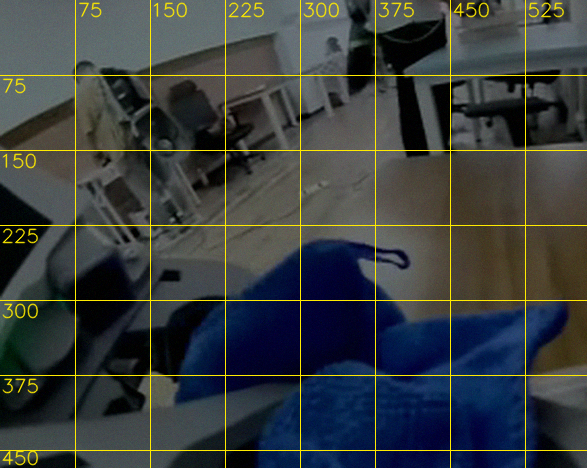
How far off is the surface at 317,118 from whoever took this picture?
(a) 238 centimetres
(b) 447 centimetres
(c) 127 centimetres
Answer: b
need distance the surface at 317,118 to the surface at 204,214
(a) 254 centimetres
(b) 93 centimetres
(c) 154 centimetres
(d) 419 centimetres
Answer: a
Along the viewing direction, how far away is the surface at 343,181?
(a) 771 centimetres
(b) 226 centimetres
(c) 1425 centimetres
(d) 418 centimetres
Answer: b
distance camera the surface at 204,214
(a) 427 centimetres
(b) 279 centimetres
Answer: b
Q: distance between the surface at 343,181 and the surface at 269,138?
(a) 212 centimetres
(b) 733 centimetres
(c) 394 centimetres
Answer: a
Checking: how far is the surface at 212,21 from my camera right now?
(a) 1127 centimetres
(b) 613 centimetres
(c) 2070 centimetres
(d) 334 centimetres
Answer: d
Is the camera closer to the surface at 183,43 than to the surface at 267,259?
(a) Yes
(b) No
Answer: b
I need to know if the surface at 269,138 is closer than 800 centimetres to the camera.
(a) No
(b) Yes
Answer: b
